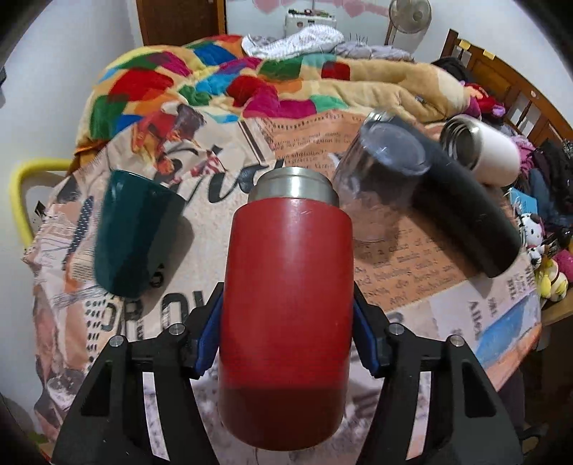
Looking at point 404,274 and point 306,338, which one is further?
point 404,274

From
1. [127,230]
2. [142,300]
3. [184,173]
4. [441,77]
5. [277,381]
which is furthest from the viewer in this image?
[441,77]

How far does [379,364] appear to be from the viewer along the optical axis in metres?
0.061

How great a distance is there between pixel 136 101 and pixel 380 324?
56.1 centimetres

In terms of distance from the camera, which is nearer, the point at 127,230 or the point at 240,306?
the point at 240,306

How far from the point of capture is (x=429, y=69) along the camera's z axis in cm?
40.7

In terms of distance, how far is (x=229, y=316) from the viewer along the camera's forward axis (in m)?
0.081

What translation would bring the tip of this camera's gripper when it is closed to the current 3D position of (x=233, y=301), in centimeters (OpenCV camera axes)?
(-2.1, -0.7, -4.8)

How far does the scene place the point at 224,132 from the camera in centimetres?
34.6

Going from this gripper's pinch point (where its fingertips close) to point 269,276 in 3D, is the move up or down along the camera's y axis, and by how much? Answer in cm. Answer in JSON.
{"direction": "up", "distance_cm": 1.8}

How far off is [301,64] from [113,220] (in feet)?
2.078

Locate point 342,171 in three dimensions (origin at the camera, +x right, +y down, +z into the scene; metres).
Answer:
(0.042, -0.045, 0.159)

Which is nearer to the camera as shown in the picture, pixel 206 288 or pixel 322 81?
pixel 206 288

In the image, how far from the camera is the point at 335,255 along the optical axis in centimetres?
8.6

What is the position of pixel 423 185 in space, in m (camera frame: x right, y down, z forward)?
(0.125, -0.042, 0.173)

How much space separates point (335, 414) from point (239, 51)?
94.7cm

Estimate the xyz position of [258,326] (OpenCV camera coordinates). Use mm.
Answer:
(-10, 34, 74)

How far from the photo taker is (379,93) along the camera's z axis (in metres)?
0.442

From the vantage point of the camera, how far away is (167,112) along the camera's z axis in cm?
29.9

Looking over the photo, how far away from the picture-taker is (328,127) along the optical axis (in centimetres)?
36.5

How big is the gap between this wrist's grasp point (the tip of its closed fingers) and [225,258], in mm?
69

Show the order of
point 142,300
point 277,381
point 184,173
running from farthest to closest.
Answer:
1. point 184,173
2. point 142,300
3. point 277,381

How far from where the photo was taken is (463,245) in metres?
0.168

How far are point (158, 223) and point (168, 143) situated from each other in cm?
23.2

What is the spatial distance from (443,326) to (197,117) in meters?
0.436

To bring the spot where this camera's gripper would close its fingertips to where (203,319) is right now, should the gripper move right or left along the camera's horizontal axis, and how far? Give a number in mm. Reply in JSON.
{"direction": "left", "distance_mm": 34}

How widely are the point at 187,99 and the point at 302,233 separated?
54.5 centimetres
